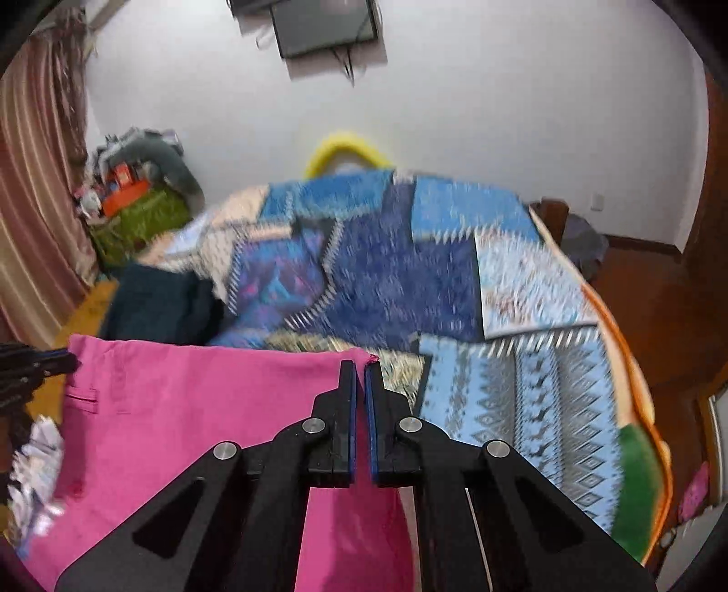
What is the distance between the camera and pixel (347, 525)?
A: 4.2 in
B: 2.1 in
A
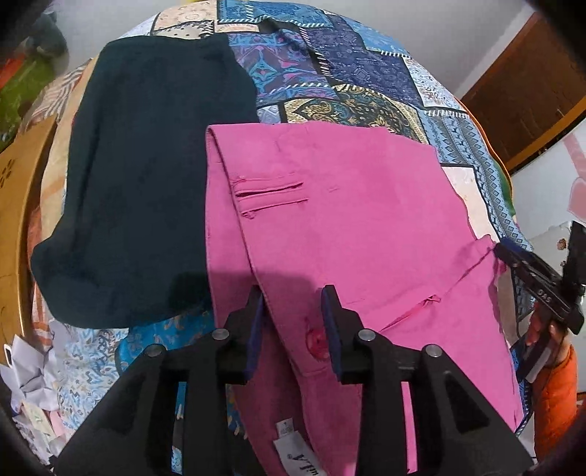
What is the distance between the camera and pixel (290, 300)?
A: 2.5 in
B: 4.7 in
B
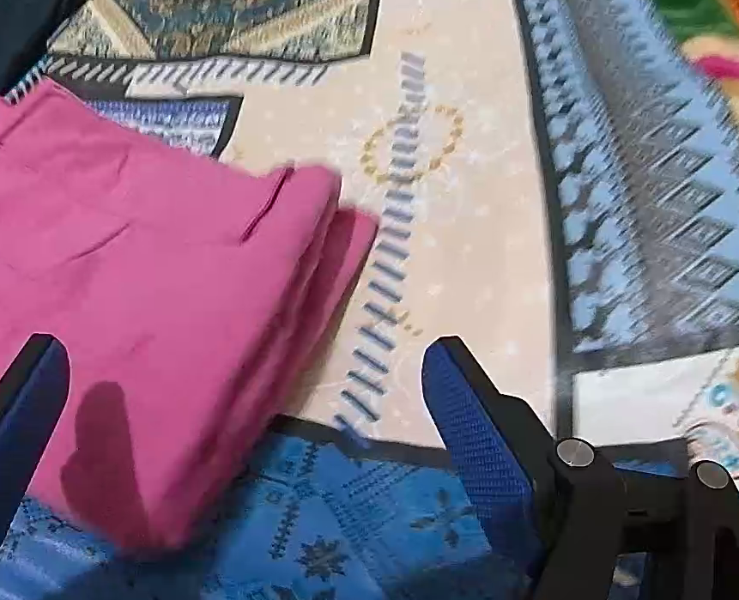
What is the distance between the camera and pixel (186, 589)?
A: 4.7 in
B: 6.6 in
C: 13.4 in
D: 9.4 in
A
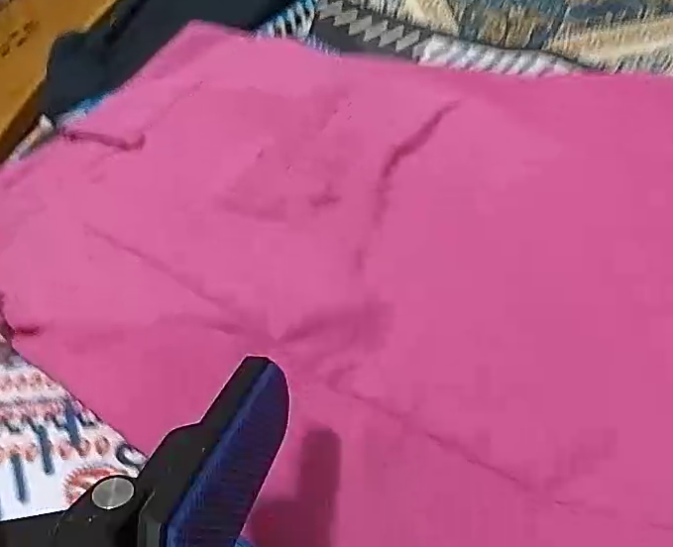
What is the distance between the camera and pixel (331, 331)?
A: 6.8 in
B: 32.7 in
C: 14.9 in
A
